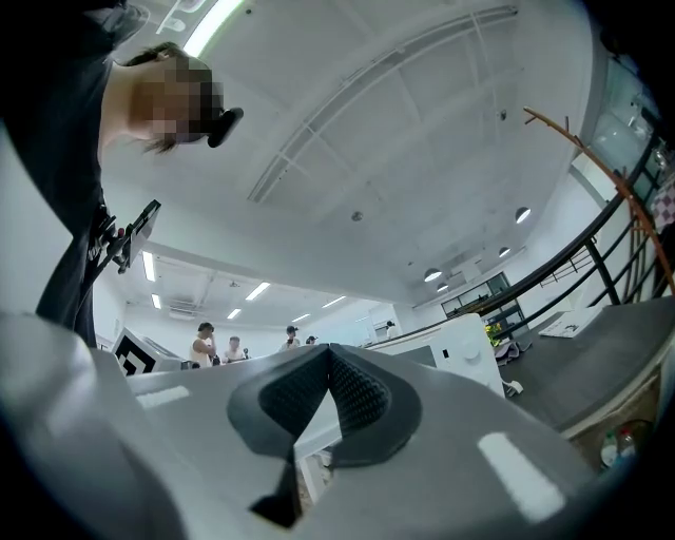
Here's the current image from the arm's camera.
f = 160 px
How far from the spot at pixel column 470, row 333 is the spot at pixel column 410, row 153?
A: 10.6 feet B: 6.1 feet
A: 10.6 feet

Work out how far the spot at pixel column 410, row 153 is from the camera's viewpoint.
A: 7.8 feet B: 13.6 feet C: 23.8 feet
A: 7.8 feet

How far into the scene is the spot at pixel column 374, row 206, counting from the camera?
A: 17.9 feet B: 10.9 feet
B: 10.9 feet

